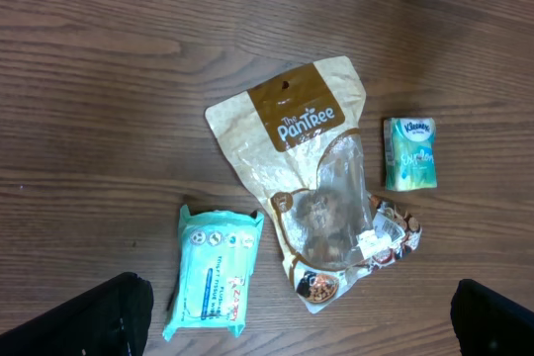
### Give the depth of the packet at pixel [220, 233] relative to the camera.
The depth is 293 millimetres.

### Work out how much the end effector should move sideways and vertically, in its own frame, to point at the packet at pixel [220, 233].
In the gripper's own frame, pointing the fingers straight at the packet at pixel [220, 233] calls for a shift of 72 millimetres to the left and 102 millimetres down.

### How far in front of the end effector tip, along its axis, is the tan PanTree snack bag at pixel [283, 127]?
About 206 millimetres.

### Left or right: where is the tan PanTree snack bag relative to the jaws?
It's left for the tan PanTree snack bag.

